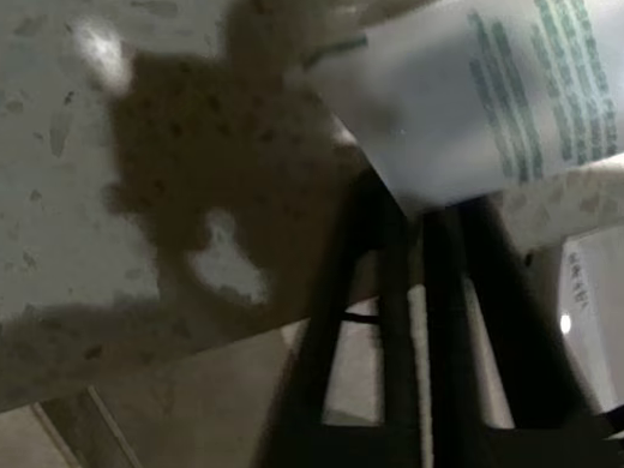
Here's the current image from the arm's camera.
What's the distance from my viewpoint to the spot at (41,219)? 13.7 cm
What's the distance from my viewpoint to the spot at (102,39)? 12.4 cm
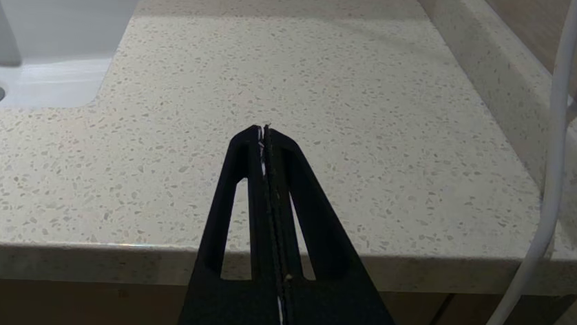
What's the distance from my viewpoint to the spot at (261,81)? 36.7 cm
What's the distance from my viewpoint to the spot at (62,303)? 29.7 cm
